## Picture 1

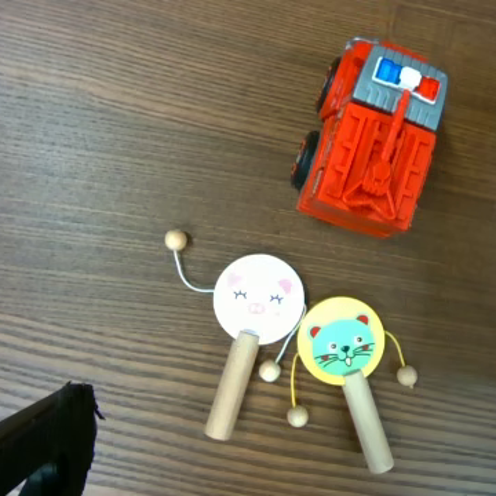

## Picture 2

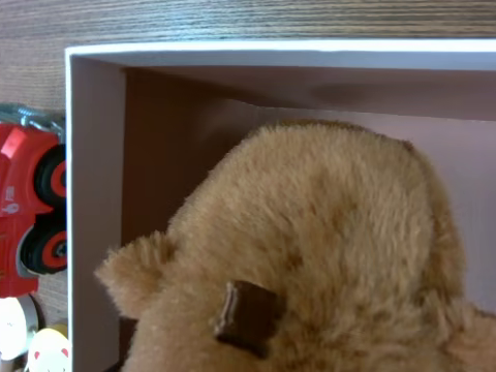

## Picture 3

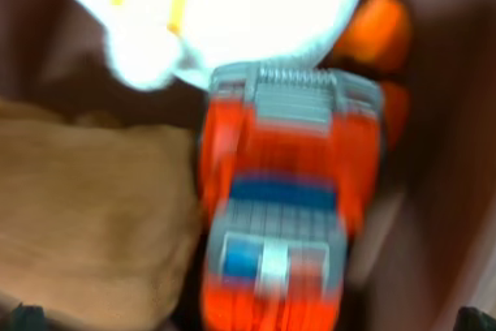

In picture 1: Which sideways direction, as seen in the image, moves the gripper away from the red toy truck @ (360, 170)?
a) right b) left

b

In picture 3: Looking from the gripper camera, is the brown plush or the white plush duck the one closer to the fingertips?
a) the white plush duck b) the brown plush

b

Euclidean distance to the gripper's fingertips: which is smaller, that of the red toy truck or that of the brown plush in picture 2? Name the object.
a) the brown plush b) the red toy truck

a

